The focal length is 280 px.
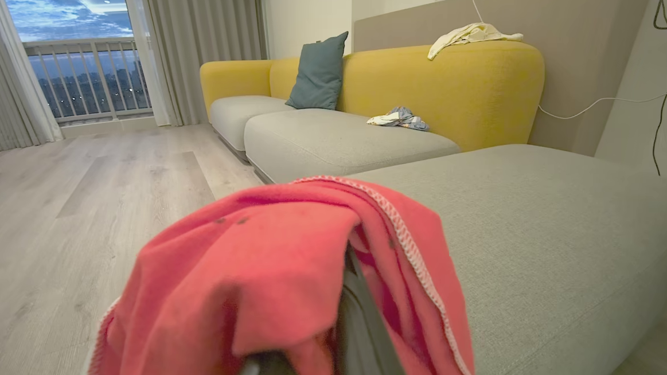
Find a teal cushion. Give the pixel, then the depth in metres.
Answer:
[320, 73], 1.686 metres

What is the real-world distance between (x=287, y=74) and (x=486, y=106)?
1.665 meters

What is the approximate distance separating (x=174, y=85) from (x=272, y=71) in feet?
4.305

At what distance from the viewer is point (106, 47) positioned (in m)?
2.822

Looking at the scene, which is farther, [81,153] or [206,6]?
[206,6]

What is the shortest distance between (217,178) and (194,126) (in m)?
1.767

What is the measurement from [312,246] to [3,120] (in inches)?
151.53

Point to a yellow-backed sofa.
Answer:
(459,89)

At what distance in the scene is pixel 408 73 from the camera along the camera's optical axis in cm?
123.9

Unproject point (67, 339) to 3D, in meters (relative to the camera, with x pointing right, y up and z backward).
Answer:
(-0.678, -0.389, -0.669)

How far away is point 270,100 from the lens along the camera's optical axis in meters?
2.121

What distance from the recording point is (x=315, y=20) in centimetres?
237.3

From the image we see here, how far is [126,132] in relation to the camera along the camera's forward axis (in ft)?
9.631

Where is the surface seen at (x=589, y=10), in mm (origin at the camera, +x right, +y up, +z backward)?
(807, 558, -889)

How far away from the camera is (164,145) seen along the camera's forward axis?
236.4 cm

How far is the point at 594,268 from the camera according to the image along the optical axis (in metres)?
0.361

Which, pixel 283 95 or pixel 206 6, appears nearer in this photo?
pixel 283 95

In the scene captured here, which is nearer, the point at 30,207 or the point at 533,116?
the point at 533,116

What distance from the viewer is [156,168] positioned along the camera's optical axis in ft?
6.025

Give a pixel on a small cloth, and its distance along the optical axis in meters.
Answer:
(398, 117), 1.132 meters
